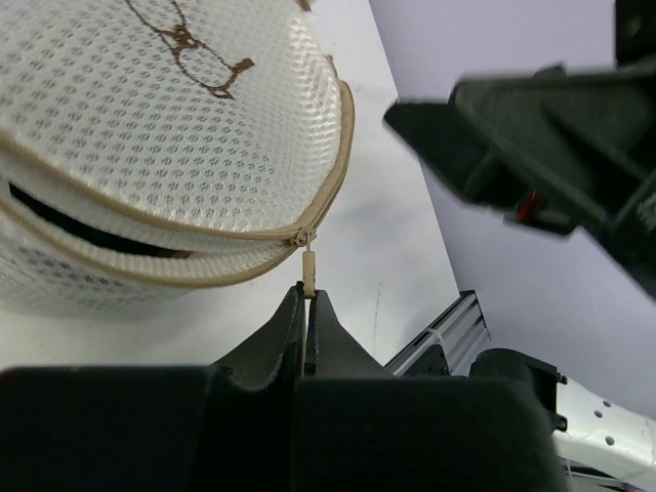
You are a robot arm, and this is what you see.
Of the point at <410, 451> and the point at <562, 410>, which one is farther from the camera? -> the point at <562, 410>
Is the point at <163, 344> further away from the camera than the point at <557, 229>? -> yes
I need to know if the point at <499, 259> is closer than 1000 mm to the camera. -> yes
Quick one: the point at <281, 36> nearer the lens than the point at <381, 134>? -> yes
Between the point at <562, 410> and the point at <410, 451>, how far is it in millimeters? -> approximately 402 mm
